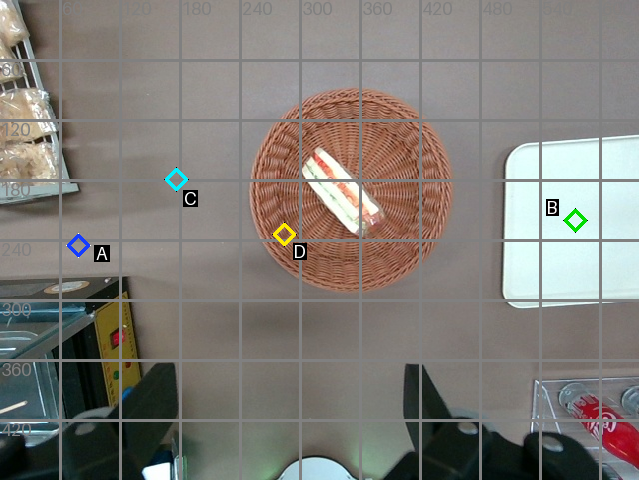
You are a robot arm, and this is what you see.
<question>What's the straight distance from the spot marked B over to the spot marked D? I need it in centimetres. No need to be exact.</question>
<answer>46</answer>
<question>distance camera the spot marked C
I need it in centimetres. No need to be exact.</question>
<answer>62</answer>
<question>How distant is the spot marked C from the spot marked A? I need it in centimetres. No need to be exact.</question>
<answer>21</answer>
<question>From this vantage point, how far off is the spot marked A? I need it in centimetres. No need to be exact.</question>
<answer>65</answer>
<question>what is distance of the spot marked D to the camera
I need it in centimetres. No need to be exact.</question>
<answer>61</answer>
